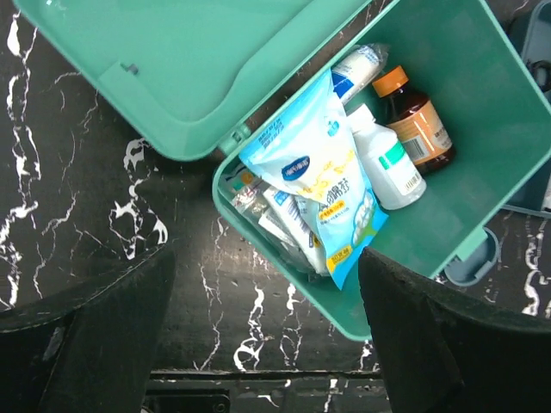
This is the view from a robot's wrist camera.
With the blue-white pouch as the reference, is the white bottle at (399, 184) to its left or right in the image?
right
Given that the brown bottle at (411, 116) won't move, must the blue-white pouch go left or right to reach it?
right
Along the gripper's pointing axis, does a displacement of 0.092 metres leave the fingertips short of the plane level with the white bottle at (399, 184)? (yes/no)
yes
Considering only the image's vertical axis, to reach the brown bottle at (411, 116), which way does the white bottle at (399, 184) need to move?
up
